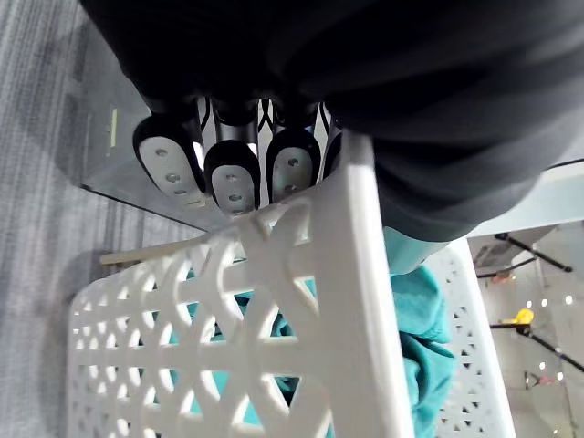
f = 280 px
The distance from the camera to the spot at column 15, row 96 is 57.4 centimeters.
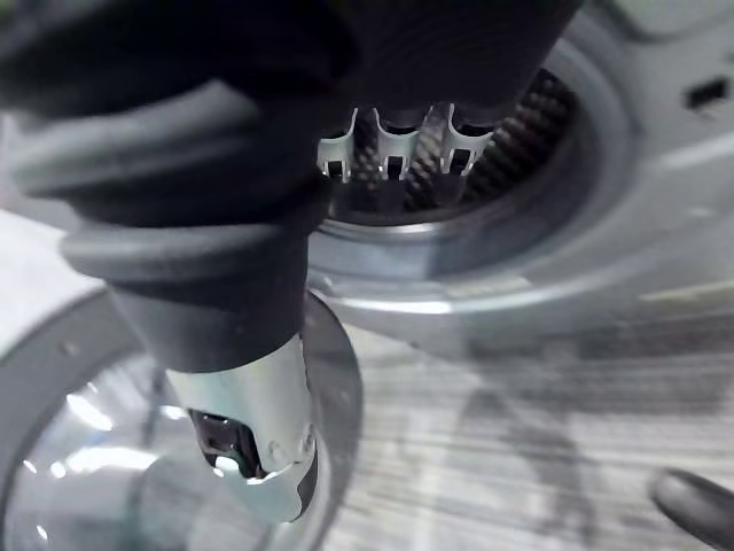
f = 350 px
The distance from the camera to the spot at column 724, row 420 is 41.8 centimeters.
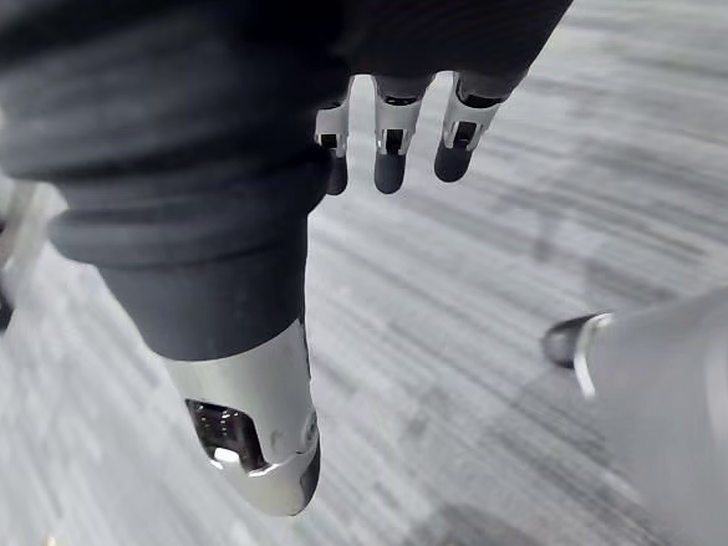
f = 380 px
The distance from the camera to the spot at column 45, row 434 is 102.1 centimeters.
